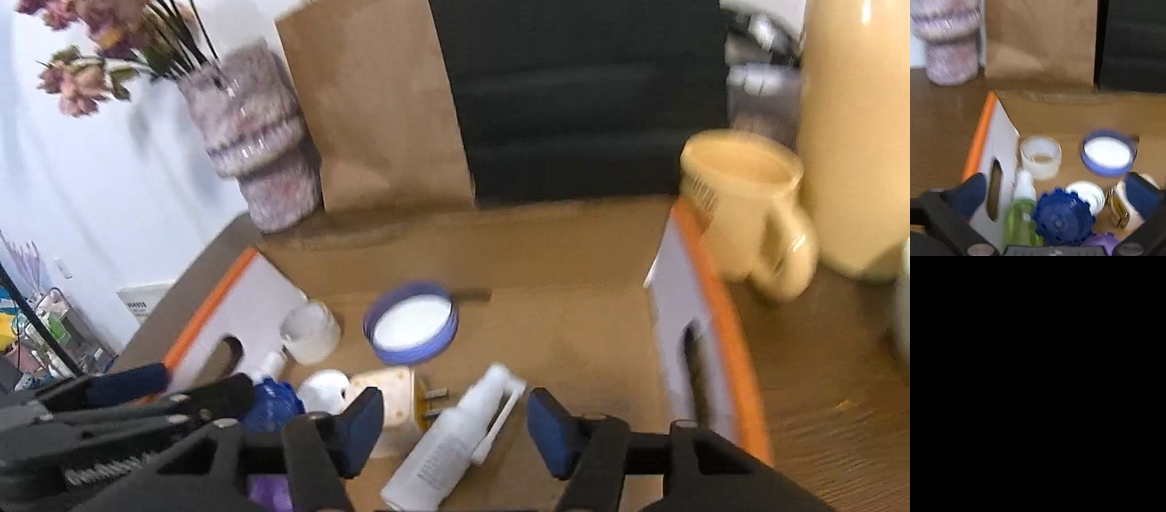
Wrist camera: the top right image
the purple-rimmed lid at [1108, 152] real width: 0.067 meters
camera range to the green bottle at [1020, 222]: 0.198 meters
farther from viewpoint the brown bag at [1041, 12] vs the open cardboard box at [1161, 125]: the brown bag
the blue ridged cap at [1063, 217] depth estimate: 0.196 meters
